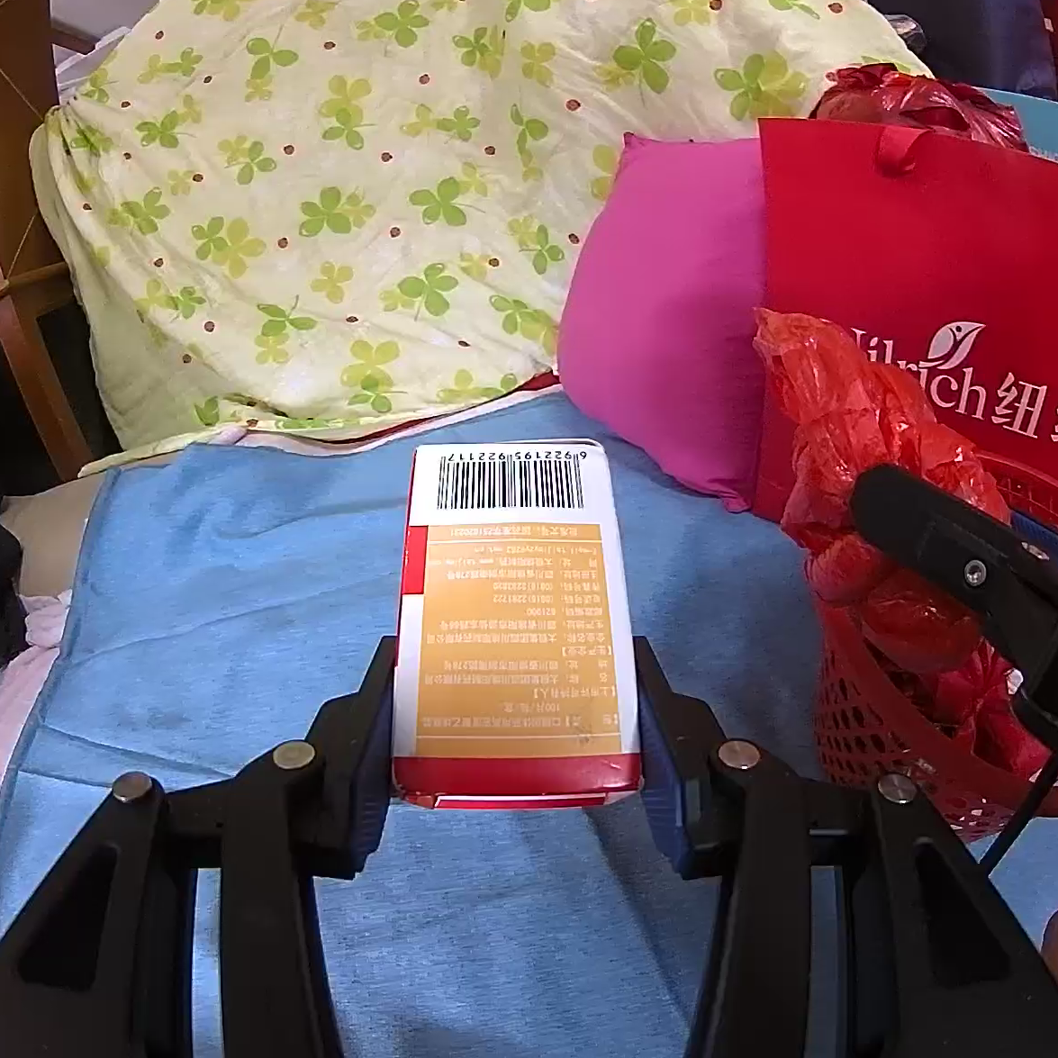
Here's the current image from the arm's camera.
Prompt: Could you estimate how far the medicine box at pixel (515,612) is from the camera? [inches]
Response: The depth is 4.2 in.

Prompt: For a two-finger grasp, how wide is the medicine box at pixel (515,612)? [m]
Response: Approximately 0.045 m.

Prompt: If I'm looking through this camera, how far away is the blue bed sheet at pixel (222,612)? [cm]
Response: Its depth is about 48.5 cm.

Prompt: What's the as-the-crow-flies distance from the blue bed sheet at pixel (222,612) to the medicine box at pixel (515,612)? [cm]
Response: That's roughly 47.9 cm.

